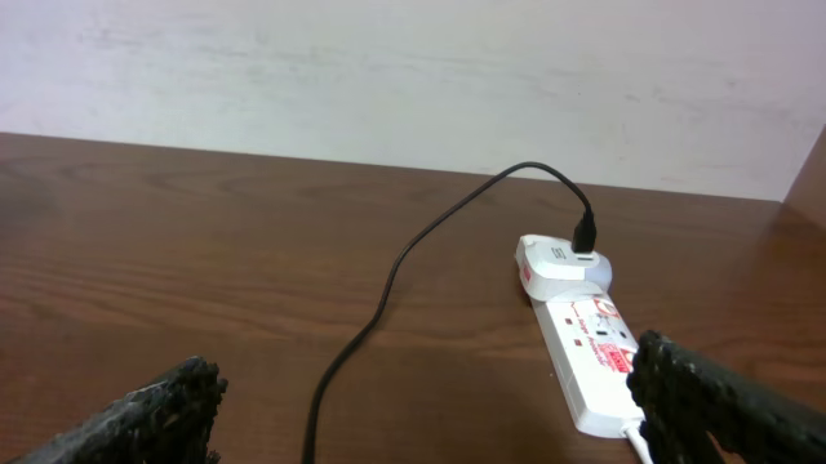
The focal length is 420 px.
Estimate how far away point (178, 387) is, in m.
0.083
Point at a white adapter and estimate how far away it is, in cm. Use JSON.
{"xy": [565, 277], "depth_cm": 33.3}
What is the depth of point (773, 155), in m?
0.598
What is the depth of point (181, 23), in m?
0.534
